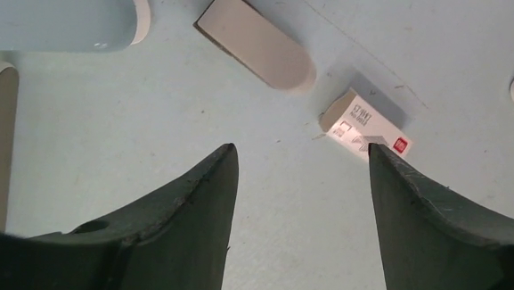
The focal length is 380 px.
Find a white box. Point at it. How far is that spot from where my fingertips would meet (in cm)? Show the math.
Where the fingertips would meet: pixel (302, 154), depth: about 14.9 cm
White box: pixel (353, 122), depth: about 22.6 cm
Ahead = object depth - fingertip depth = 22.6 - 14.9 = 7.7 cm
Right of the fingertips: about 2.9 cm
Down from the fingertips: about -0.9 cm
Total distance = sqrt(ahead^2 + right^2 + down^2) = sqrt(7.7^2 + 2.9^2 + (-0.9)^2) = 8.3 cm
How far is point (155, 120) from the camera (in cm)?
21.4
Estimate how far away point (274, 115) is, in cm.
23.3
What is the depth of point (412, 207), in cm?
8.8
